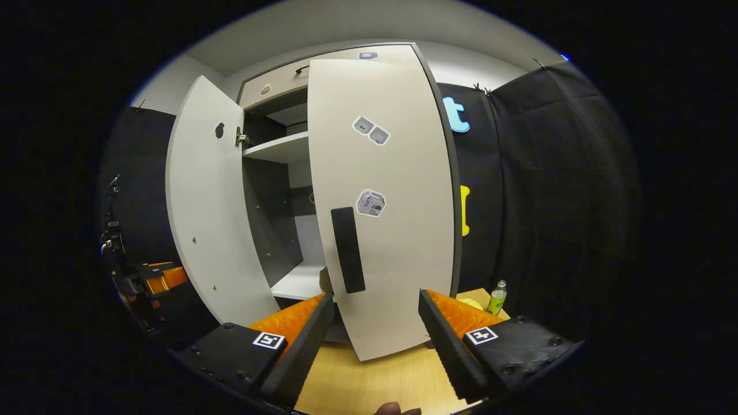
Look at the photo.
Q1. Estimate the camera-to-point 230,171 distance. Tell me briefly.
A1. Point 230,171 appears at a camera distance of 32.6 cm.

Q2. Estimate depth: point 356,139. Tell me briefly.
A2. From the lens, point 356,139 is about 29.9 cm away.

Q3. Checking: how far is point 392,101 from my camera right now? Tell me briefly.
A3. The range from the camera to point 392,101 is 30.0 cm.

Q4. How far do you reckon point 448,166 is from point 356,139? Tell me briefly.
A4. Point 356,139 lies at a distance from point 448,166 of about 18.8 cm.

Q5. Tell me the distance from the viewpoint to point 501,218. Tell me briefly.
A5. The distance from the camera to point 501,218 is 99.9 cm.

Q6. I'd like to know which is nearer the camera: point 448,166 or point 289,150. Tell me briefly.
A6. Looking at point 448,166 and point 289,150, what sits nearer the lens is point 448,166.

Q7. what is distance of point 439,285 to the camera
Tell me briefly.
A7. Point 439,285 sits 37.0 cm from the camera.

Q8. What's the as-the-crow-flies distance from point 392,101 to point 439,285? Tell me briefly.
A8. Measured point to point, point 392,101 and point 439,285 are 45.4 cm apart.

